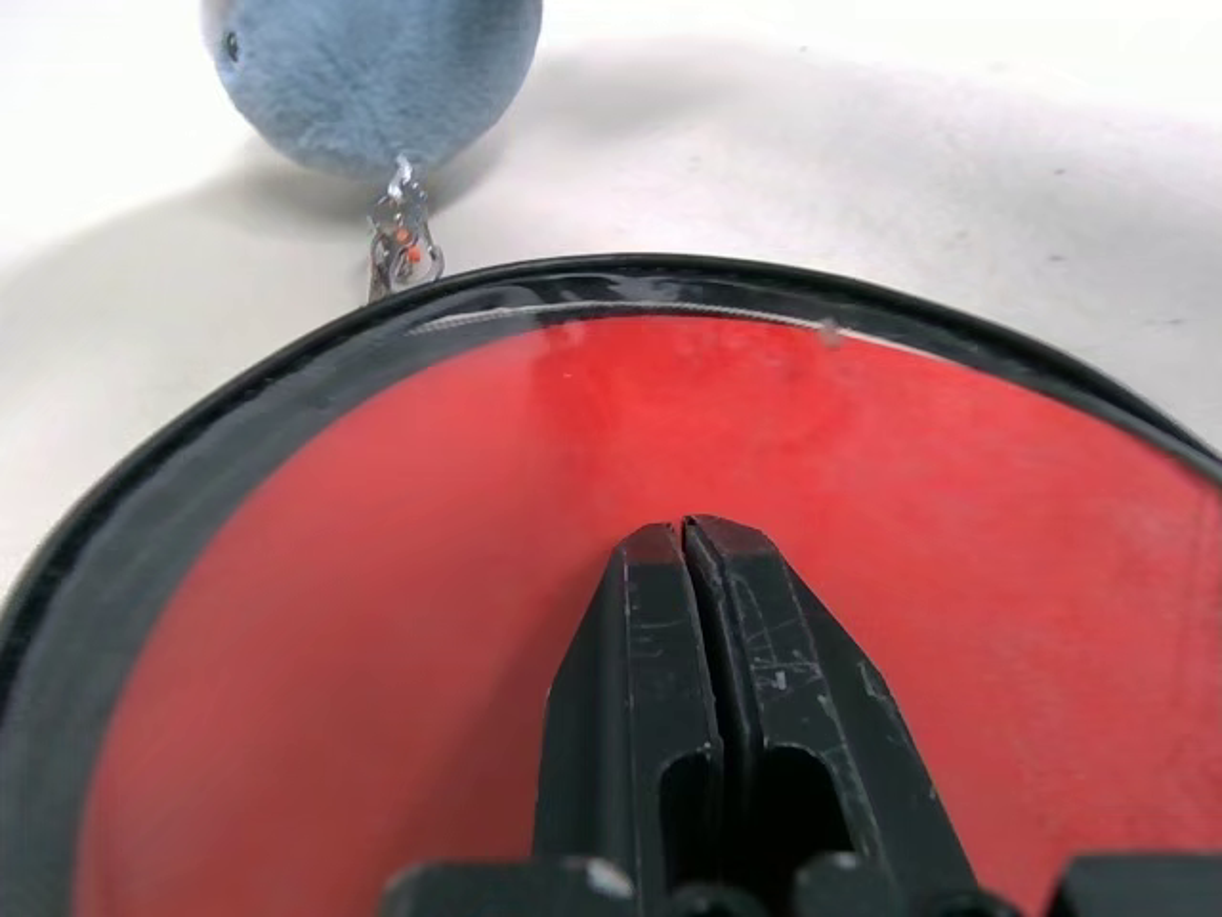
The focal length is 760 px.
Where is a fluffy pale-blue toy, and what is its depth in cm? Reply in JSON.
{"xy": [350, 85], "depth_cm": 15.6}
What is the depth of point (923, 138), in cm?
22.5
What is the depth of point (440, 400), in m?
0.13
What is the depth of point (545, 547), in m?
0.11
